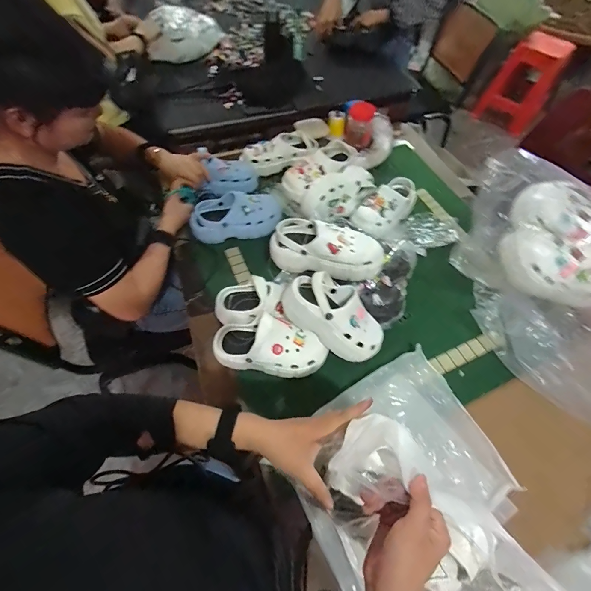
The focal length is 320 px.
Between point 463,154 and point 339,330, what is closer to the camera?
point 339,330

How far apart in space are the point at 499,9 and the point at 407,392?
2173mm

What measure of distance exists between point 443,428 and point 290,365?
334mm

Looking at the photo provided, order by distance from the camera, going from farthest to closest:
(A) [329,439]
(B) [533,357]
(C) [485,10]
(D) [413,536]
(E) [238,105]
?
(C) [485,10], (E) [238,105], (B) [533,357], (A) [329,439], (D) [413,536]

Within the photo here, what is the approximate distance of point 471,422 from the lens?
642 millimetres

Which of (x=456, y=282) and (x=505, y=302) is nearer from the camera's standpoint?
(x=505, y=302)

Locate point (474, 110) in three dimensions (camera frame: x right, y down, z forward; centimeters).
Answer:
(119.2, -123.8, 211.6)

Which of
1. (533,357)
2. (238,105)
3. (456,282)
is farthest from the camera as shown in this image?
(238,105)

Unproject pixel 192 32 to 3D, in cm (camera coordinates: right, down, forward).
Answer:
(-36.6, -93.2, 112.3)

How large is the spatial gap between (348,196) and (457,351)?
49.8cm

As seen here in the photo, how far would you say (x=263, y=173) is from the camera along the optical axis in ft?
3.293

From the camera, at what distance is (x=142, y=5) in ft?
4.721

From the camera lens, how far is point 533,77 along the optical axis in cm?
193.6

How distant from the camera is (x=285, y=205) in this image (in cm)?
95.8

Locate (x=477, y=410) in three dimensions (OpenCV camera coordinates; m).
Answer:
(0.567, 0.360, 0.990)

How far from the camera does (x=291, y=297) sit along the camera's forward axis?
63.8cm

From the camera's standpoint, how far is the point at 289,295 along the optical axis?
64.6cm

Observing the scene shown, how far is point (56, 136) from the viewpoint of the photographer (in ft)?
1.845

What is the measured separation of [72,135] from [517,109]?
255.1cm

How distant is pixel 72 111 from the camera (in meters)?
0.536

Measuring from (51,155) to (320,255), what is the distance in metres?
0.563

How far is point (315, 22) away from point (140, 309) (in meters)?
1.292

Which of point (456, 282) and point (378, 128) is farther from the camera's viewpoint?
point (378, 128)
